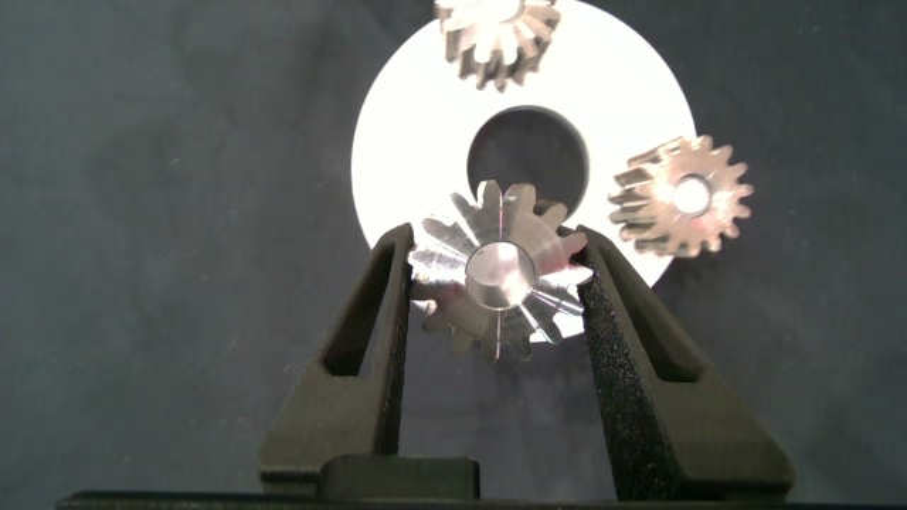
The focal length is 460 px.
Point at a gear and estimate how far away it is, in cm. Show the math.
Position in the image: (678, 199)
Endpoints: (665, 145), (697, 254)
Size in the image = √((697 − 665)² + (254 − 145)²) = 114 px
True size ≈ 3.9 cm
Depth = focal length × true size ÷ size in the image = 460 × 3.9 ÷ 114 = 15.7 cm
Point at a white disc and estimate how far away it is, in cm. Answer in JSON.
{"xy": [603, 84], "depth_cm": 18.2}
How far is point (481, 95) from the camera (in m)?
0.181
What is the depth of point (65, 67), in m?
0.181
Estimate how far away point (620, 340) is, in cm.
8.7
